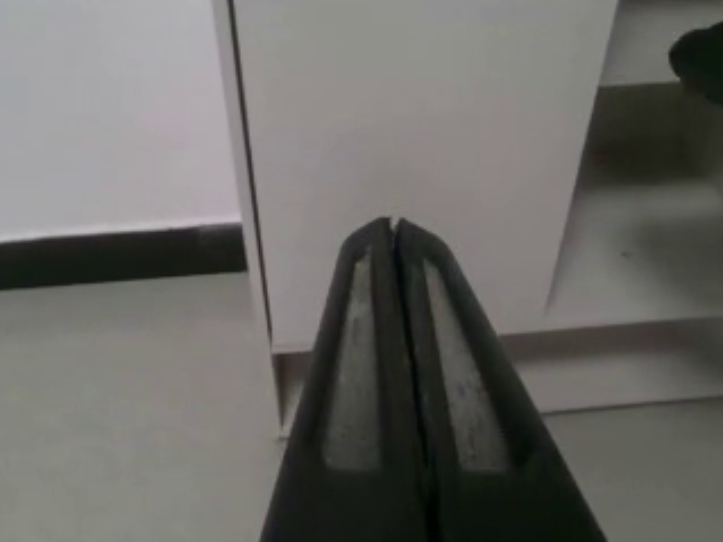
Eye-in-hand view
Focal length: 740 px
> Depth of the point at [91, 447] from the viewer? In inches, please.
28.5
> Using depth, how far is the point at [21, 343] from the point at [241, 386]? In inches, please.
10.2
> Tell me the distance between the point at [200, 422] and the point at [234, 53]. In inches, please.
16.8
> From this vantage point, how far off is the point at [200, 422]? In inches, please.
29.5
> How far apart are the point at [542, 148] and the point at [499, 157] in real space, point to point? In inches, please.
1.3
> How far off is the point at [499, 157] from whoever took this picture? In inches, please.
21.3
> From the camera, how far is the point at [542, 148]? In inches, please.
21.3
